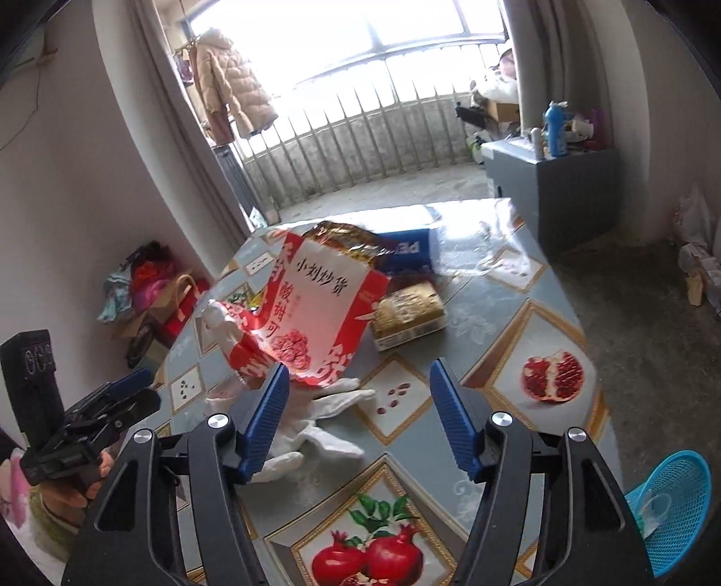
Q: Need depth of the point at (458, 138) from the camera. Report lengths in centimetres. Leave out the unit.
A: 189.0
Q: At what distance from the camera does the tan printed packet @ (408, 318) appear? Report lengths in centimetres. Leave out the unit.
A: 25.6
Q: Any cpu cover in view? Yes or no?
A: no
Q: Ranking the point at (412, 69) and the point at (463, 355) by distance from the camera, which comes out farther?
A: point at (412, 69)
